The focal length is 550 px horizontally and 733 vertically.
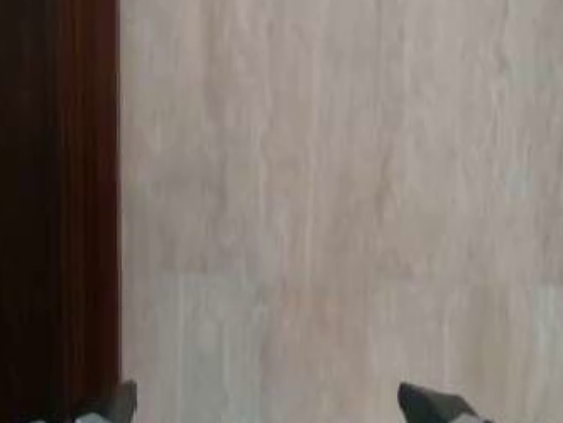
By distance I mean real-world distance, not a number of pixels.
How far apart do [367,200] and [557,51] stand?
0.206 metres

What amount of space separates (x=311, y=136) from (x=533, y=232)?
0.756ft

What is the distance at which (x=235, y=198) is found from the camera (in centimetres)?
52.7

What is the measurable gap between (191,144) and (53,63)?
0.458ft

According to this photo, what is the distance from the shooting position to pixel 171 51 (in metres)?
0.506

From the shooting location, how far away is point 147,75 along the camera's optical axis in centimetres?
50.7

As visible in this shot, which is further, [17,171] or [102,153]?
[17,171]

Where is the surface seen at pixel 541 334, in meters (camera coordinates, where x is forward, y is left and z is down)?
(0.570, -0.261, 0.092)

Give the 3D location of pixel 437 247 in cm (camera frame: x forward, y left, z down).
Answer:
(54.9, -15.1, 2.6)

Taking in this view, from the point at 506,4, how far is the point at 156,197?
35.6 centimetres

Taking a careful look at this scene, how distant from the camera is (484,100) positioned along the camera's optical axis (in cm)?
53.6

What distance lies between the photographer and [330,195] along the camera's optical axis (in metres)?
0.533

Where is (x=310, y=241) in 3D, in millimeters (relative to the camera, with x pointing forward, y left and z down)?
(537, -27, 21)

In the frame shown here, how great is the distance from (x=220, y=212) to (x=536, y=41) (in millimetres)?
322

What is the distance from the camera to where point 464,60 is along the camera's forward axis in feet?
1.737

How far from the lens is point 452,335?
561mm

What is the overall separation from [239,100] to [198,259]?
121 mm

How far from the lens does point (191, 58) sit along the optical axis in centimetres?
50.8

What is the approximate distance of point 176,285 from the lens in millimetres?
532

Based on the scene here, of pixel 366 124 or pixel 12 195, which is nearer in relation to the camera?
pixel 366 124
